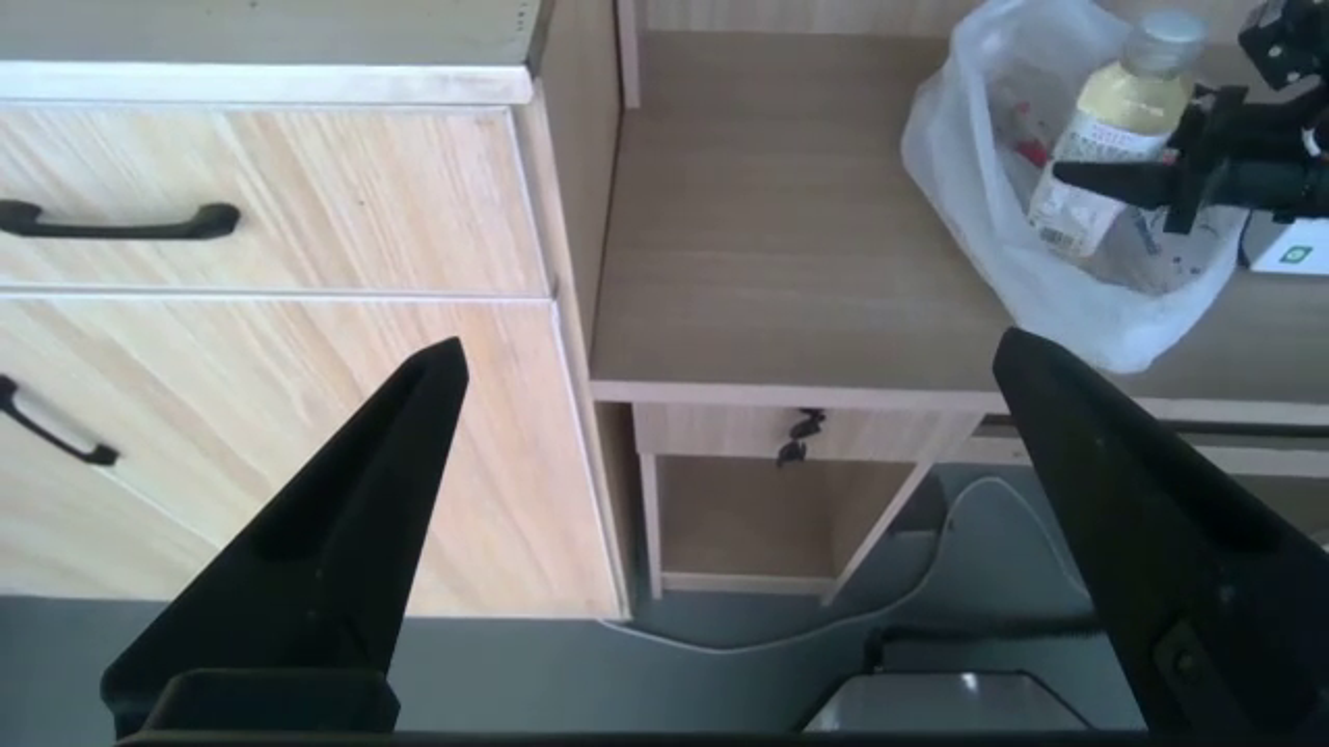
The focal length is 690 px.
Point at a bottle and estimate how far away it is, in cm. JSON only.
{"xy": [1132, 102], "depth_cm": 42.0}
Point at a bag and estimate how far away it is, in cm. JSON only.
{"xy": [1114, 308], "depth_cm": 41.2}
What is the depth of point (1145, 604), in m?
0.089
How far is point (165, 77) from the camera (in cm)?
29.4
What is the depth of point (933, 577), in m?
1.137
